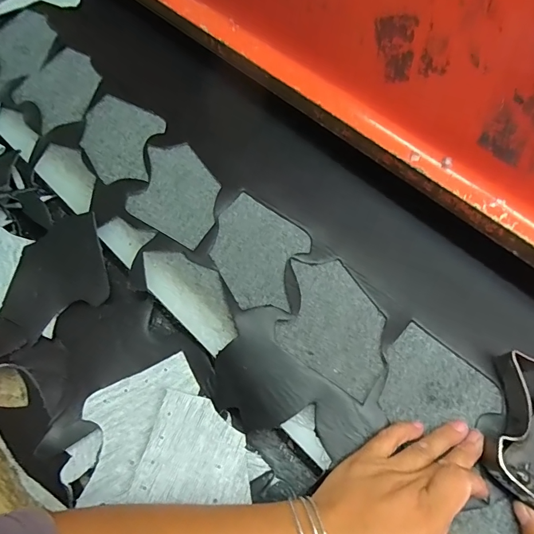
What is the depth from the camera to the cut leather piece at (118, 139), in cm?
48.1
